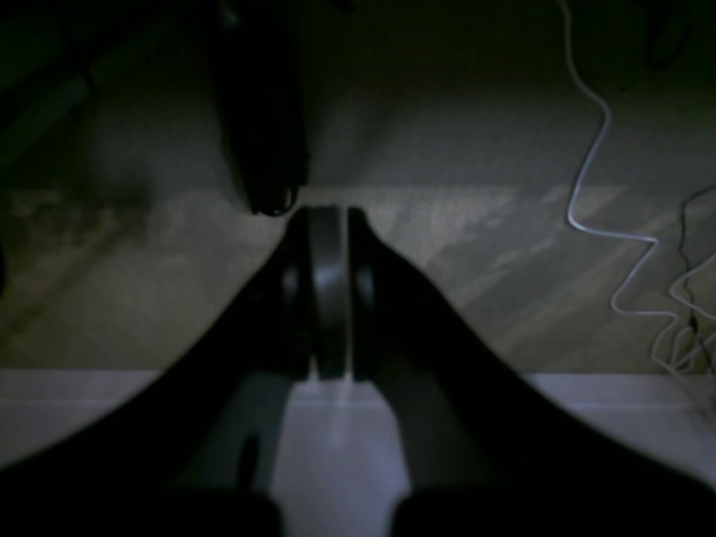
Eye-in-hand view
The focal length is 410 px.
distance from camera to the surface at (74,362):
1.11 meters
range to the surface at (597,59):
0.63 meters
the surface at (685,428) depth estimate:
1.16 meters
spatial distance the surface at (685,428) to the surface at (597,59):
1.08 meters
the surface at (683,171) range from camera:
0.77 meters
